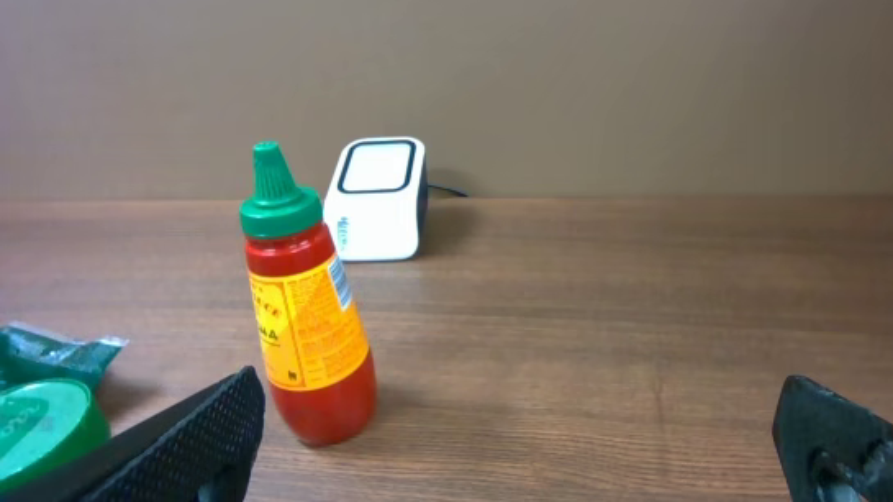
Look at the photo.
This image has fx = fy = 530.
Is the white barcode scanner in the direction the gripper goes when it moves left in the camera image?
Answer:
Yes.
What sign is the green-capped container @ (53, 420)'s horizontal offset from centre if rightward counts as positive, positive or negative?
Answer:
Negative.
